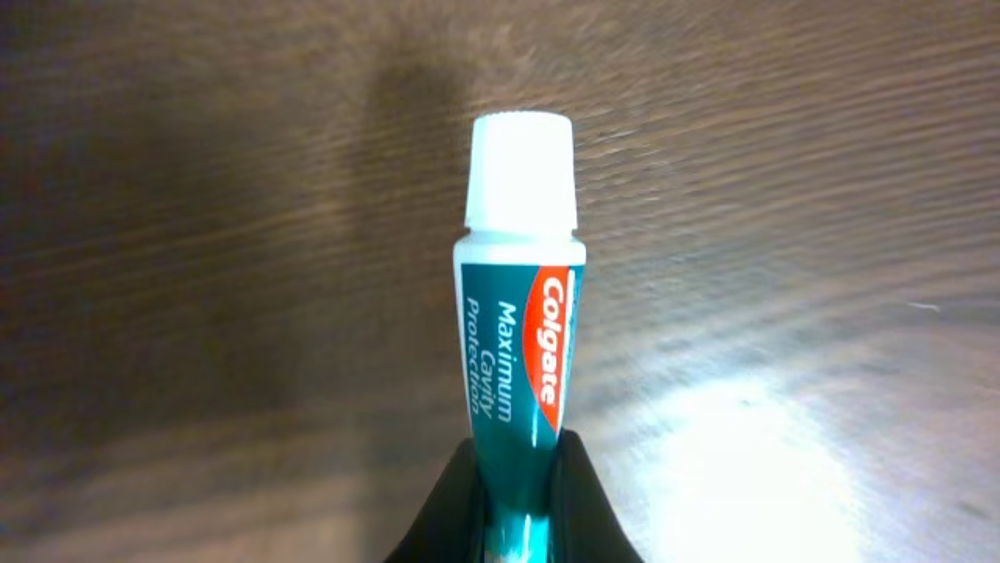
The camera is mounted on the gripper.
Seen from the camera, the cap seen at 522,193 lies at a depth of 7.2 centimetres.
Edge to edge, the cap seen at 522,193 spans 1.5 centimetres.
